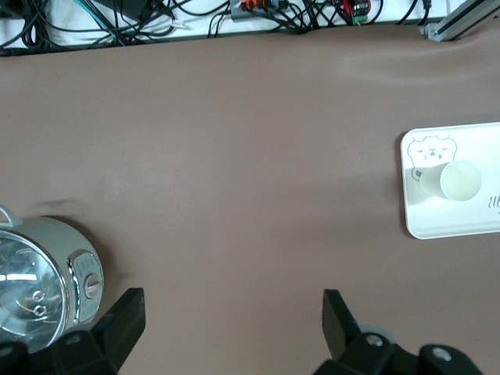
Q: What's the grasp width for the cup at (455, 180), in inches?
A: 2.7in
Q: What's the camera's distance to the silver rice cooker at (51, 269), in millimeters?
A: 485mm
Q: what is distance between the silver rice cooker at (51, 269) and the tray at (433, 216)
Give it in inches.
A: 27.9in
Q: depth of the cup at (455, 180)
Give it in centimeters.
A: 54.2cm
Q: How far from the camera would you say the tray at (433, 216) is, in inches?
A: 24.1in
